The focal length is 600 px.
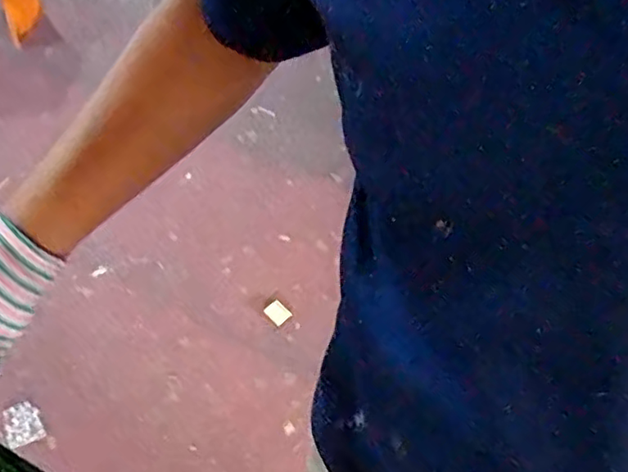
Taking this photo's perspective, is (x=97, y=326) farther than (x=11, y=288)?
Yes

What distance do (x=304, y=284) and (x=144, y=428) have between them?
1.830 feet

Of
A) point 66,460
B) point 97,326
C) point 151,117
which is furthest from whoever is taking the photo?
point 97,326

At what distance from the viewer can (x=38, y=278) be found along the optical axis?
1.356 ft

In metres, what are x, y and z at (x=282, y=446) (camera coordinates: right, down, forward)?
(-0.075, 0.491, 1.417)

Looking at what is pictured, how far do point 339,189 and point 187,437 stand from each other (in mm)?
886

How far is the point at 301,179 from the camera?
80.69 inches

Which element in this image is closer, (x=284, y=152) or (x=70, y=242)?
(x=70, y=242)

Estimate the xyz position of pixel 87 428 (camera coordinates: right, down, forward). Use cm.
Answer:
(-52.7, 44.8, 141.0)

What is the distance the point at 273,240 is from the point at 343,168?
386 mm

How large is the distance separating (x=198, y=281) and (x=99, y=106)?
143.5 cm

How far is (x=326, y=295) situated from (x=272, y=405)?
1.106 feet

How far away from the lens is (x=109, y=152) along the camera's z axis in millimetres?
441

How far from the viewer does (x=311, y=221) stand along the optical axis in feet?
6.04

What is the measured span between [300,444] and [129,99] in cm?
113.5

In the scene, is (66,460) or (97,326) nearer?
(66,460)

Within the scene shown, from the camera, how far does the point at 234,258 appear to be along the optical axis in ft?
5.99

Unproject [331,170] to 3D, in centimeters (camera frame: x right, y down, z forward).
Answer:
(5.9, -22.8, 208.9)

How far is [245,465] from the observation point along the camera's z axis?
1.40m

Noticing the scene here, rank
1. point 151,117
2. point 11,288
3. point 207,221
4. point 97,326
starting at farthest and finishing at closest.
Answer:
1. point 207,221
2. point 97,326
3. point 151,117
4. point 11,288

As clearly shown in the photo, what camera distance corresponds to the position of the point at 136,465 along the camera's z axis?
137.9 centimetres

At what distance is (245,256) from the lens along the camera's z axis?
179.0cm

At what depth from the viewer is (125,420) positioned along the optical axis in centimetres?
143.2
